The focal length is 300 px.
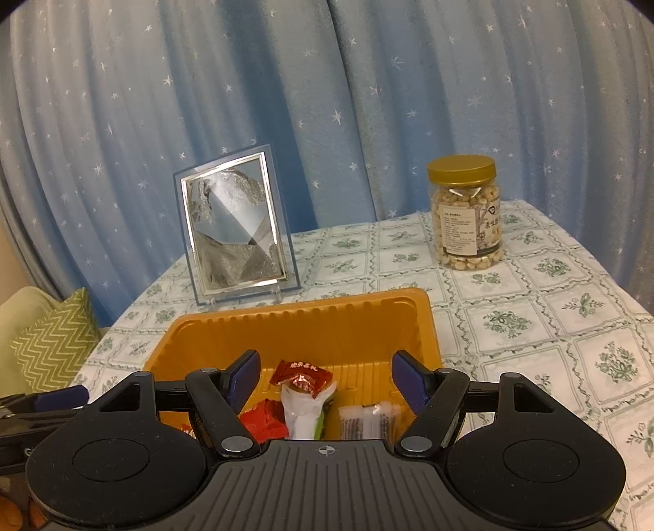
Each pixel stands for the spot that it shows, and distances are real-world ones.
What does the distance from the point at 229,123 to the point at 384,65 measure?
0.353m

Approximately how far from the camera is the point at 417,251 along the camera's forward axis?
1.510 feet

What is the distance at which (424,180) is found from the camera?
62.7 cm

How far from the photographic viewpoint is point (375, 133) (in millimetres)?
552

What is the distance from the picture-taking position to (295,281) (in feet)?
1.406

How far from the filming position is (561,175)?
0.555 m

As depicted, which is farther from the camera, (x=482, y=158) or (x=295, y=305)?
(x=482, y=158)

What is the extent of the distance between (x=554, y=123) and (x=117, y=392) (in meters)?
0.838

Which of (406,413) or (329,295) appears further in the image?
(329,295)

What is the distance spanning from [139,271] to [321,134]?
695 millimetres

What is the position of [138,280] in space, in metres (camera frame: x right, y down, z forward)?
(-0.606, -0.007, 0.859)

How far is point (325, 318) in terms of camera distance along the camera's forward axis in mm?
278

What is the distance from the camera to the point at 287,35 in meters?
0.432

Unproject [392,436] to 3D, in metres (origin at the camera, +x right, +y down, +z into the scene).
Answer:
(0.049, 0.113, 0.201)

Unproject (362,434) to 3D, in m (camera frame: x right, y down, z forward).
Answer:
(0.027, 0.112, 0.204)

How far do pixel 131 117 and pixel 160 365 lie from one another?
26.92 inches

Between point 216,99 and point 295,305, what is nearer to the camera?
point 295,305

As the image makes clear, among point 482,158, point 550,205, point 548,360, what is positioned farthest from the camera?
point 550,205

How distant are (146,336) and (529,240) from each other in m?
0.625

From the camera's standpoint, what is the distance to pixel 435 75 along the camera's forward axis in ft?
1.614

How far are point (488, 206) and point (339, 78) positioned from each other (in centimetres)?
37.7

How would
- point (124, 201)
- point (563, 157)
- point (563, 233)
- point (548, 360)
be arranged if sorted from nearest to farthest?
point (548, 360), point (563, 233), point (563, 157), point (124, 201)

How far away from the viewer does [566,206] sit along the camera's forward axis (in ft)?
1.936
